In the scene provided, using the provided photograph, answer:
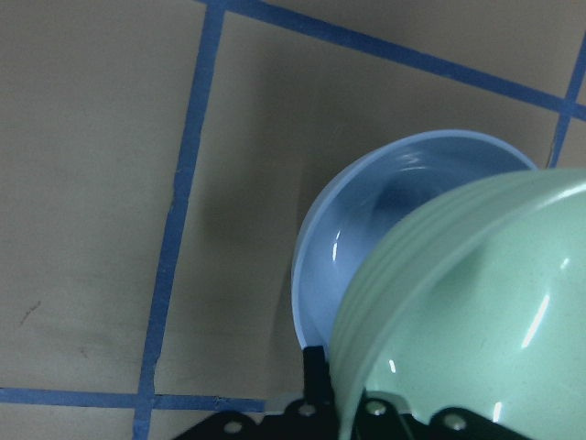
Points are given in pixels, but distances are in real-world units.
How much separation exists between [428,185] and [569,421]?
0.450 ft

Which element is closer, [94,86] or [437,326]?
[437,326]

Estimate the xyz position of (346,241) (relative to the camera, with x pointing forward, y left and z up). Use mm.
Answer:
(262, -32, -12)

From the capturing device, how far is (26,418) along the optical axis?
0.25 m

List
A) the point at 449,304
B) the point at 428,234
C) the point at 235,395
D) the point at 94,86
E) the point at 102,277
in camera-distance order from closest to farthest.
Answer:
the point at 428,234, the point at 449,304, the point at 94,86, the point at 102,277, the point at 235,395

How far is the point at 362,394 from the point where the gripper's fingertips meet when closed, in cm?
4.0

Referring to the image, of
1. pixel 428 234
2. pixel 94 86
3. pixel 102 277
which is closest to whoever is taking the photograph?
pixel 428 234

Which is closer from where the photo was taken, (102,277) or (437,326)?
(437,326)

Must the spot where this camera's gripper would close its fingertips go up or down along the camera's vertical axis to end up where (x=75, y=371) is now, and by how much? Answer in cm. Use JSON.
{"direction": "down", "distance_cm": 3.2}

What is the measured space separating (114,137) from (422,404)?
0.657 feet

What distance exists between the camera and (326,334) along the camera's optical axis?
0.794 feet

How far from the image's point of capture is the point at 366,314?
0.13m

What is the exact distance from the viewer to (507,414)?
0.17 m

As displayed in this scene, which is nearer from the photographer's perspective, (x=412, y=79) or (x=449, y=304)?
(x=449, y=304)

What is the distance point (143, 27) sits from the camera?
0.22 metres

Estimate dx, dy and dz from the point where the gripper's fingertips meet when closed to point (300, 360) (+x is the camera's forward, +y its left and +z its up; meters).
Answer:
(0.126, 0.009, -0.036)

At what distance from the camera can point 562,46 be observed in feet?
0.92

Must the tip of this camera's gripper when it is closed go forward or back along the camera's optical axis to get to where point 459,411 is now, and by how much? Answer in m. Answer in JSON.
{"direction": "back", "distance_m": 0.053}

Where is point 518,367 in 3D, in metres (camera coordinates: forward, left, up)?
(0.172, -0.091, -0.059)

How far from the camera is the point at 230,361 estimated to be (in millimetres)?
274

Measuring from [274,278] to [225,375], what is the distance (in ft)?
0.24

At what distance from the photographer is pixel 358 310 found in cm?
13.5

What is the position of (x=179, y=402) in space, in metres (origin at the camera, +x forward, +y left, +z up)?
(0.272, 0.075, -0.116)

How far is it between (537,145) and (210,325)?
251 millimetres

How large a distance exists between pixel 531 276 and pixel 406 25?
6.56 inches

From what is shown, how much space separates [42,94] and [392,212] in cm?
20.5

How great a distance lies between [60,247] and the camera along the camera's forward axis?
236 millimetres
